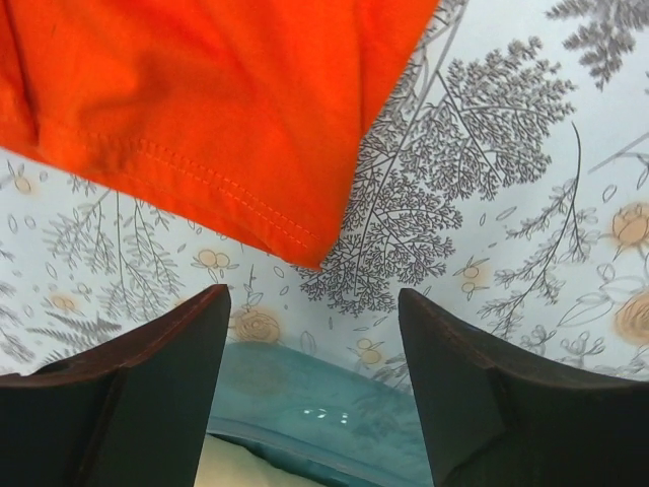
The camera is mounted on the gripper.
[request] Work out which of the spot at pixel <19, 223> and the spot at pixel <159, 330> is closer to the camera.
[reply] The spot at pixel <159, 330>
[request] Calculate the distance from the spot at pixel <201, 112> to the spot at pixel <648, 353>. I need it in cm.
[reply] 24.4cm
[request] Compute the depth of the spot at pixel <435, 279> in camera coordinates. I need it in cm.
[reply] 19.2cm
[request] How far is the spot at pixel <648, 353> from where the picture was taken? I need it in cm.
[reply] 20.0cm
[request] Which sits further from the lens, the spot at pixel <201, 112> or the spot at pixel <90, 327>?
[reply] The spot at pixel <90, 327>
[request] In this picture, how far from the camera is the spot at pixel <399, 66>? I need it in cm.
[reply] 13.8cm
